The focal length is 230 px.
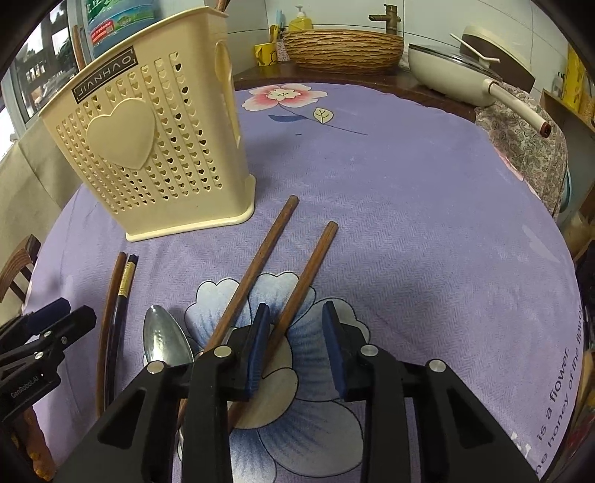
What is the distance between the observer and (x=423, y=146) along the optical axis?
0.715ft

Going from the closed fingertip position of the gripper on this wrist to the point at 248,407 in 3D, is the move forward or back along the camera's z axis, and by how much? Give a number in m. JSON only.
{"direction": "back", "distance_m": 0.031}

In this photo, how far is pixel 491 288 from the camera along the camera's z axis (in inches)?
4.50

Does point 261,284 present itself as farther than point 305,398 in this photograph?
Yes

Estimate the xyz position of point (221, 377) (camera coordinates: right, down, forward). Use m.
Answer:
(-0.025, 0.042, 0.065)

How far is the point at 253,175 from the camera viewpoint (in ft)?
0.684

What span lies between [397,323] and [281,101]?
0.385m

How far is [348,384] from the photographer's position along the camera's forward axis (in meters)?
0.065

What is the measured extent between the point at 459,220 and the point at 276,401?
0.604ft

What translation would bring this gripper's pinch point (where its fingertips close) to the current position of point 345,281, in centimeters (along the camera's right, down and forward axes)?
(2.9, -1.7, 0.8)

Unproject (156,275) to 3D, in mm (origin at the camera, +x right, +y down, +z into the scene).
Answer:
(-109, 20, 152)

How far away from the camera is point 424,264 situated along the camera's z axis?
5.32 inches

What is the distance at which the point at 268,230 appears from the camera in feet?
0.548

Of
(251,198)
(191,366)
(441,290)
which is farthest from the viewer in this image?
(251,198)

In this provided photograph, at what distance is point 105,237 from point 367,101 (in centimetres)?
42.6

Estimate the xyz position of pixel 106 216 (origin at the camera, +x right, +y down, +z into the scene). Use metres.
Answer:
(-0.233, -0.041, 0.204)

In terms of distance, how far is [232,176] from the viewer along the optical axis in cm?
14.5

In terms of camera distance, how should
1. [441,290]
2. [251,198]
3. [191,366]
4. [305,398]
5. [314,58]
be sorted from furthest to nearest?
[314,58] → [251,198] → [441,290] → [305,398] → [191,366]

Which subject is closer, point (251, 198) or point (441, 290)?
point (441, 290)

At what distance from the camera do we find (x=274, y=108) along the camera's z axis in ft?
1.039

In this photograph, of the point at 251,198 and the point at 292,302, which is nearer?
the point at 292,302

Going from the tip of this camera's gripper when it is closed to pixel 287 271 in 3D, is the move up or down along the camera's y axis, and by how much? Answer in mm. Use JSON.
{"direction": "up", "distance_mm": 23}

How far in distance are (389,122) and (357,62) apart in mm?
371

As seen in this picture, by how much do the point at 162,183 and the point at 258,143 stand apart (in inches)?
5.78

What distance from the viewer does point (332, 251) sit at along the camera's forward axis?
0.496ft

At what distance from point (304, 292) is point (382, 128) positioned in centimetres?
24.1

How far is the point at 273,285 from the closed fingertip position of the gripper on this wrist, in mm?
24
